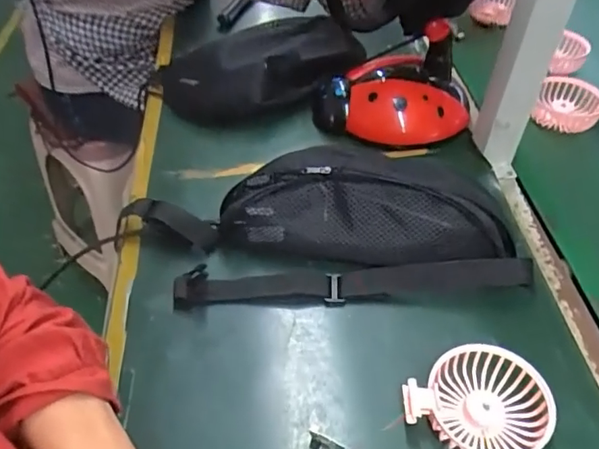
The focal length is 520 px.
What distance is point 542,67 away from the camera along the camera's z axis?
51.9cm

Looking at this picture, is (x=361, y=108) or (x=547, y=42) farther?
(x=361, y=108)

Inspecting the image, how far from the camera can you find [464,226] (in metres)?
0.468

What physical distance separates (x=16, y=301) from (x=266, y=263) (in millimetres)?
221

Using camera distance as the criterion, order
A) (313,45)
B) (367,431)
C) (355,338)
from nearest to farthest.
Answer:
1. (367,431)
2. (355,338)
3. (313,45)

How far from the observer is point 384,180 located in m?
0.488

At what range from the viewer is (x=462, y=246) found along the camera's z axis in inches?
18.48

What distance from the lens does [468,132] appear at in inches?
24.51

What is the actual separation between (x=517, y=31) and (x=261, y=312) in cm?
35.4

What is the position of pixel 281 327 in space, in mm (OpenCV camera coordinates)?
(-16, 92, 464)

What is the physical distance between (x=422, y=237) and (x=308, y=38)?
341 mm

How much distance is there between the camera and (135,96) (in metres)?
0.926

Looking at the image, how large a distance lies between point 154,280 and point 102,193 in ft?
2.241

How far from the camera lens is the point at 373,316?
1.551 feet

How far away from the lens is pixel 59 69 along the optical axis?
0.937 m

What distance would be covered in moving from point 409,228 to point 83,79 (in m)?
0.715

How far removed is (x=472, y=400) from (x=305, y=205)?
22.3 cm

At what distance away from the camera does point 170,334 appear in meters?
0.470

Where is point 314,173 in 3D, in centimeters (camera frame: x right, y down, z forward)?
(1.4, -4.8, 49.6)

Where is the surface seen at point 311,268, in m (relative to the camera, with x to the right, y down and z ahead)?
(0.012, 0.043, 0.504)

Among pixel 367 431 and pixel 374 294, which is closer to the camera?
pixel 367 431

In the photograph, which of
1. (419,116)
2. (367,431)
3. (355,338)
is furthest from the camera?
(419,116)

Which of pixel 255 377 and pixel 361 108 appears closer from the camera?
pixel 255 377
